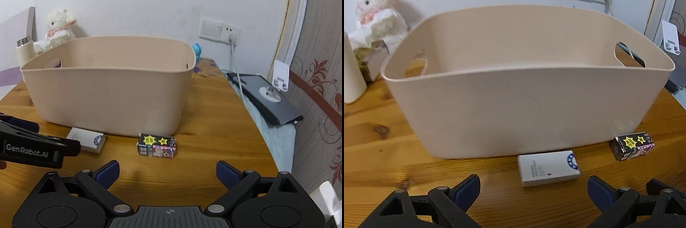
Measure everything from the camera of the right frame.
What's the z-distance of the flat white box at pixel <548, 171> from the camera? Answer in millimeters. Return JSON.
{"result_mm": 193}
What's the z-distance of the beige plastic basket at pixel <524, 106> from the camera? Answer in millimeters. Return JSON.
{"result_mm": 150}
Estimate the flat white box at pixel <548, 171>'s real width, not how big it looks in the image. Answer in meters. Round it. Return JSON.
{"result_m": 0.03}
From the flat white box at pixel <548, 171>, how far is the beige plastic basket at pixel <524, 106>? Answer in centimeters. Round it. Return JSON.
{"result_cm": 8}
